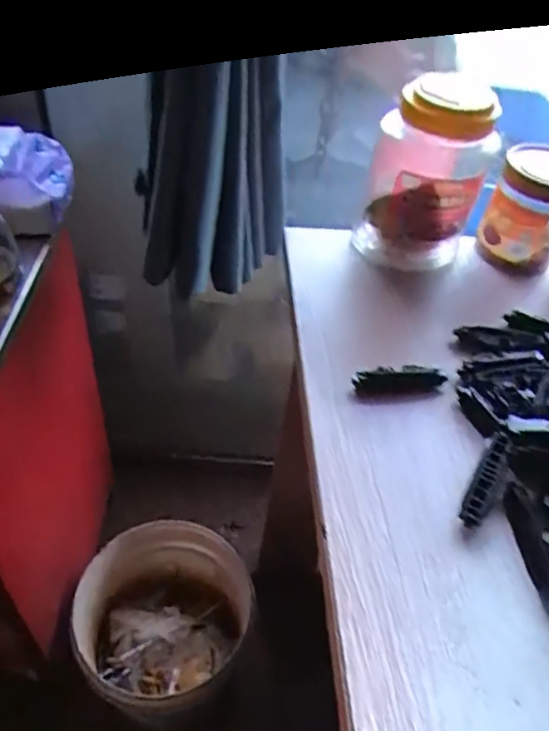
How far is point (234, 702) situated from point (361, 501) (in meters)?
0.790

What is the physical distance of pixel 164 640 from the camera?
3.069 ft

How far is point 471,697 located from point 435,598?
5.8cm

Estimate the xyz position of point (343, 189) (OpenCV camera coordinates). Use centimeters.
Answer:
(14.9, -37.7, 124.1)

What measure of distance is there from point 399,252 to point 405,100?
148 millimetres

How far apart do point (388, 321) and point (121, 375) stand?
2.417ft

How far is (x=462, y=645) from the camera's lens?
0.346 metres

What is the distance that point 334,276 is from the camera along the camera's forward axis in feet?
1.983

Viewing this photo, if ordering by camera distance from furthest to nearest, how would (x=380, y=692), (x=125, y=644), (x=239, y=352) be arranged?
(x=239, y=352) → (x=125, y=644) → (x=380, y=692)

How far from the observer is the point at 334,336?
0.558m

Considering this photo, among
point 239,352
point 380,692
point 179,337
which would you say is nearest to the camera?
point 380,692

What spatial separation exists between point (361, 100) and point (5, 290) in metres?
0.783

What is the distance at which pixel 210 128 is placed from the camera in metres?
0.591

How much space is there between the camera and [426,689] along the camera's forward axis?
1.080ft

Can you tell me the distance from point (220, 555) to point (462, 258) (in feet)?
2.034

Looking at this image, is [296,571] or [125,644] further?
[296,571]

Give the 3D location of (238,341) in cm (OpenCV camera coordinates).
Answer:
(-8.5, -5.6, 136.2)

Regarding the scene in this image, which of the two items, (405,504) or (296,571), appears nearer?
(405,504)

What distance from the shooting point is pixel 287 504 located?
110.0 cm

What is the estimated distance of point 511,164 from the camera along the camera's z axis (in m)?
0.561

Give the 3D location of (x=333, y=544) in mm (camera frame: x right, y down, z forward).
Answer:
(39, 119, 383)

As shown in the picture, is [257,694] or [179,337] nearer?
[257,694]

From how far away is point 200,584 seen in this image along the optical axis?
3.345 ft
